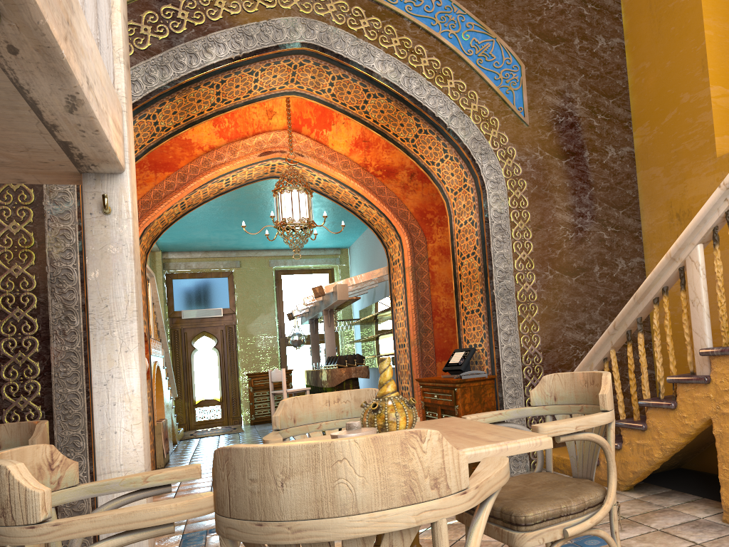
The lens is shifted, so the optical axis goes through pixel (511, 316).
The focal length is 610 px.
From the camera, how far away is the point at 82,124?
2608mm

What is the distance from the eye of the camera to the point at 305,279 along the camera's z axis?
1632 cm

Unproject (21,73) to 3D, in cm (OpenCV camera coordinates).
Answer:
(-174, -86, 214)

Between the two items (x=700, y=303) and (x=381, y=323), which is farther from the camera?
(x=381, y=323)

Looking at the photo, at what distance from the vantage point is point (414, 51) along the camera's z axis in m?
6.29

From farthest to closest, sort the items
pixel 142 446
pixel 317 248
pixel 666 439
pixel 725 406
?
pixel 317 248 → pixel 666 439 → pixel 725 406 → pixel 142 446

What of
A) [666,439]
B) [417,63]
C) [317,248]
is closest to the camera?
[666,439]

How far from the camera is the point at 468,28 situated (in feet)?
21.5

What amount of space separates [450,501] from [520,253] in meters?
5.34

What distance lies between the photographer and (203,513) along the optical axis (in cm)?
166

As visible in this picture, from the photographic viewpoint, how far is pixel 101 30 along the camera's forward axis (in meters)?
3.08

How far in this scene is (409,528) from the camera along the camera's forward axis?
1378 mm

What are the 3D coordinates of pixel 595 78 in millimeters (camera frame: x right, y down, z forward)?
(962, -2839, 7227)

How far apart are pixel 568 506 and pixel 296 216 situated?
6300 mm

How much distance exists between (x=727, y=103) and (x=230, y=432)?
1208 cm

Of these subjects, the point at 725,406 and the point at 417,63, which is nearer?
the point at 725,406

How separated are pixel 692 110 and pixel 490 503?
589 cm

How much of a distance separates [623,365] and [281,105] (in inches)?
232

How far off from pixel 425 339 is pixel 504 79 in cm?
419

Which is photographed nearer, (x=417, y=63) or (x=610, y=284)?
(x=417, y=63)

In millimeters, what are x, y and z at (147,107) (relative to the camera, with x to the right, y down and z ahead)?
(-3236, -1841, 5342)

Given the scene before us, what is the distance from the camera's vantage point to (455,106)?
20.7 feet

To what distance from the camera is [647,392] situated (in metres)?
4.91
